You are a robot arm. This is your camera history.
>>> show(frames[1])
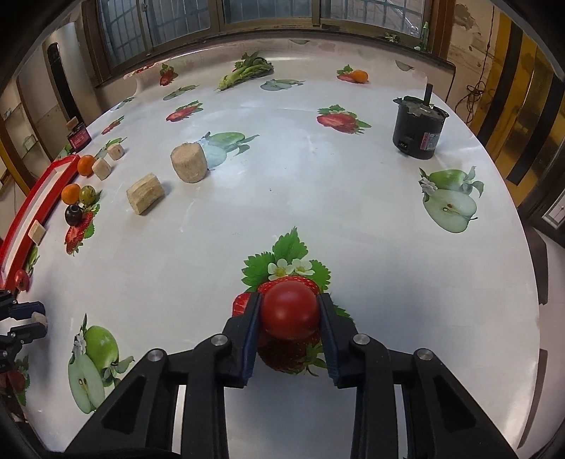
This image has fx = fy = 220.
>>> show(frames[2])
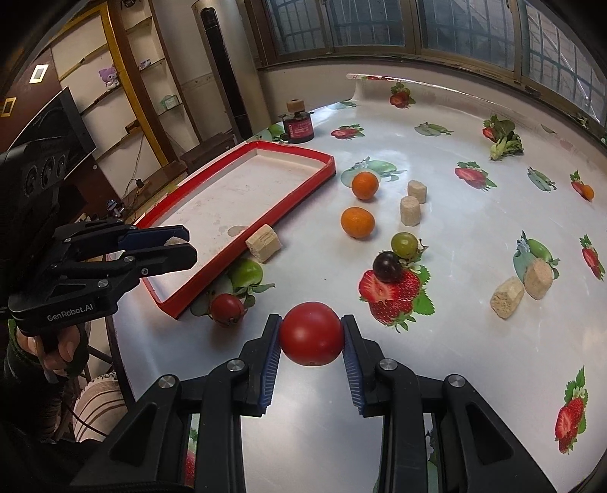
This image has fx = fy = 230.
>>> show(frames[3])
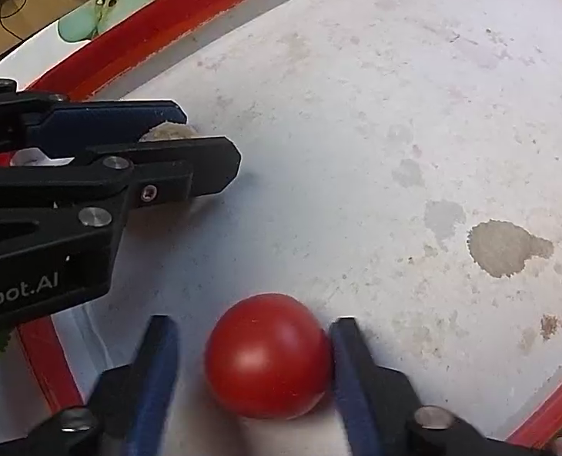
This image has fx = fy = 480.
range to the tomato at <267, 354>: 4 inches.
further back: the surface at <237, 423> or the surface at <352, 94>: The surface at <352, 94>.
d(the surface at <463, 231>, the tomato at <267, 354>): 3 inches.
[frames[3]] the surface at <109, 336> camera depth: 6 inches.
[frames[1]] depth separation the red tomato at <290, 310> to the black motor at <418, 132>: 3 inches.
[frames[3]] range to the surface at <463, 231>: 6 inches.
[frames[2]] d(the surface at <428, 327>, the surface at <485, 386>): 3 inches.
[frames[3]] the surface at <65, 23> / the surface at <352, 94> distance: 7 inches.
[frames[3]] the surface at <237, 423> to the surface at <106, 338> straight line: 2 inches.
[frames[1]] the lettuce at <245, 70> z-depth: 14 inches.
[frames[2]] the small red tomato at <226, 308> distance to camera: 8 inches.
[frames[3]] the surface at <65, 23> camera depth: 9 inches.
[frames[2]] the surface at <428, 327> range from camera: 7 inches.
